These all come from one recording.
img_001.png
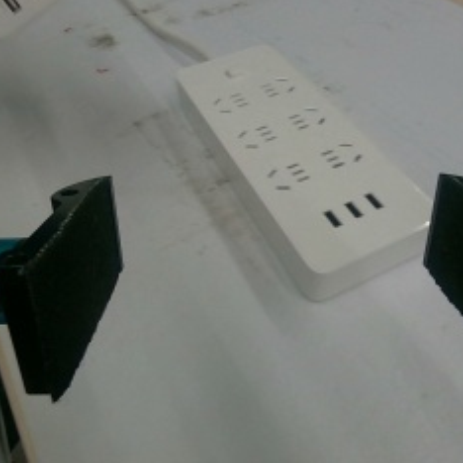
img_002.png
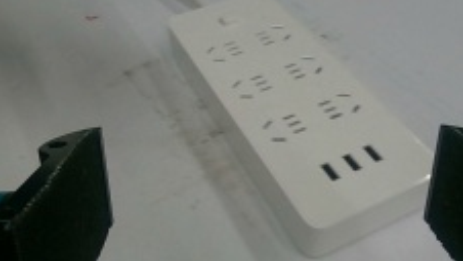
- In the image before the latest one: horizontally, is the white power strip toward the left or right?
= right
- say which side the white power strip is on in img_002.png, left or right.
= right
